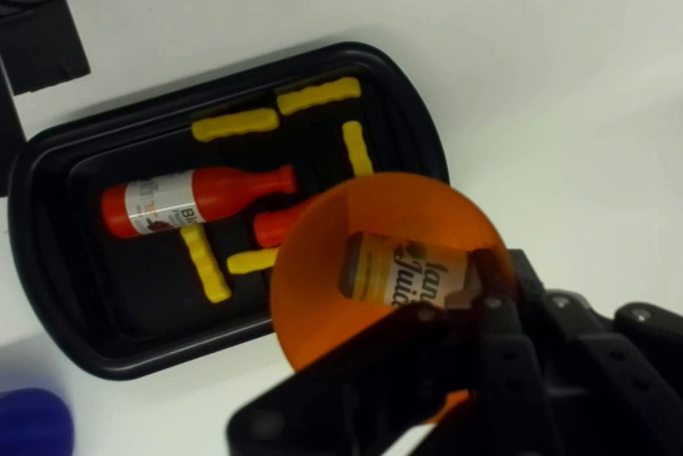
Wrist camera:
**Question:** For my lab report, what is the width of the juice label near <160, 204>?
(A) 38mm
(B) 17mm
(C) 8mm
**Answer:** (A)

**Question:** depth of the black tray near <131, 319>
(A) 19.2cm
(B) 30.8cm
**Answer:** (B)

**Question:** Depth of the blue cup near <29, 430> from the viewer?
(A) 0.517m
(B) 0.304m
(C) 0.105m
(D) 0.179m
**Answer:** (B)

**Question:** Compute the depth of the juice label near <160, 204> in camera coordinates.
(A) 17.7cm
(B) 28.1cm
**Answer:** (B)

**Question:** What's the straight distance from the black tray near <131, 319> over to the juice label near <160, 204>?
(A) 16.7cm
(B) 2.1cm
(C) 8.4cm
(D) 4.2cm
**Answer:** (C)

